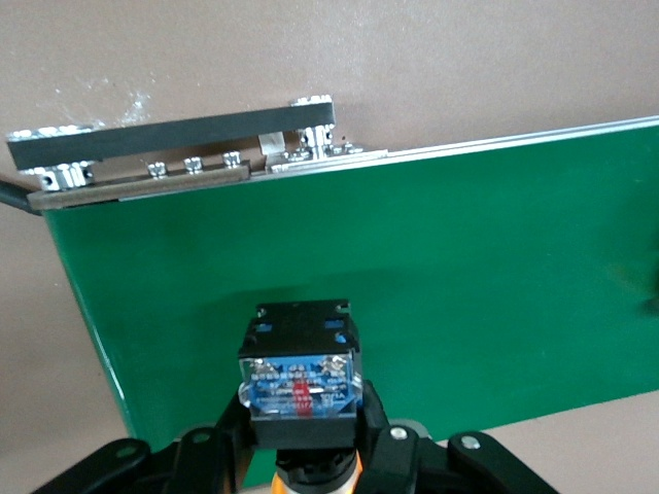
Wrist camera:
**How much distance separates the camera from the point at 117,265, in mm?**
156

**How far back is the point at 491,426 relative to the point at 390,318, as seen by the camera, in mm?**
29

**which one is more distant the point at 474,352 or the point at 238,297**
point at 474,352

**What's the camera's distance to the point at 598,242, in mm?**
187

